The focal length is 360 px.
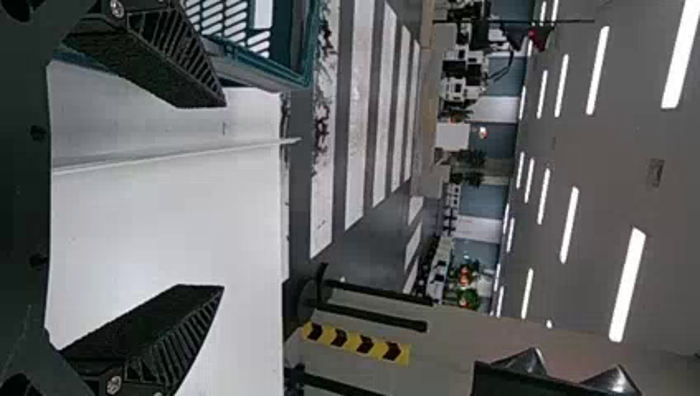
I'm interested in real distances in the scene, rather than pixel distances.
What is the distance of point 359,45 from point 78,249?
314.2 cm

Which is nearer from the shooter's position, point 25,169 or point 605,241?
point 25,169

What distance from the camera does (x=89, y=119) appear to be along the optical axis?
0.304m

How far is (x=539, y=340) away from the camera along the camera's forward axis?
2.564 meters

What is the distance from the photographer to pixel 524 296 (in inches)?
329.67

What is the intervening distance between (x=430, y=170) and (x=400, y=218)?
186.6 centimetres

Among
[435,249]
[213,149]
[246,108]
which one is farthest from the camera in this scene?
[435,249]

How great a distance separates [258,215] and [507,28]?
6.269 m

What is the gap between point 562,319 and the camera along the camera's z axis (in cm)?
553.2

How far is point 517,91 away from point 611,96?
9110 millimetres

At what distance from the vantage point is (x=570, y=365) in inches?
91.34

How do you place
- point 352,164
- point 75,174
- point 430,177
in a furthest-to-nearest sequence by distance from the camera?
point 430,177 > point 352,164 > point 75,174

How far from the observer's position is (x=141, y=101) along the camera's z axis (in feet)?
1.146

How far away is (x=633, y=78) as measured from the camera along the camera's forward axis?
4067mm

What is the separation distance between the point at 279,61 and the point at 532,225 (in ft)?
31.410

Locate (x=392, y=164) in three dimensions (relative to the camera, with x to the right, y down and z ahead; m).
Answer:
(0.575, -0.443, 4.935)

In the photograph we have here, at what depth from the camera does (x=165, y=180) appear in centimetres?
38.1

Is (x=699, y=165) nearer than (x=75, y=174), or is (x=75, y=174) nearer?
(x=75, y=174)

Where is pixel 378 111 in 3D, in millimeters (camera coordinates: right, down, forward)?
(315, -938, 3948)

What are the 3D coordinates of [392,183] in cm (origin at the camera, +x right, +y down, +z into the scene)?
(59.3, -17.5, 509.0)

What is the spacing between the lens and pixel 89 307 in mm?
318

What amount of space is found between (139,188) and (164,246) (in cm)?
7.3

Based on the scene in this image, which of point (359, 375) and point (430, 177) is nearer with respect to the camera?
point (359, 375)
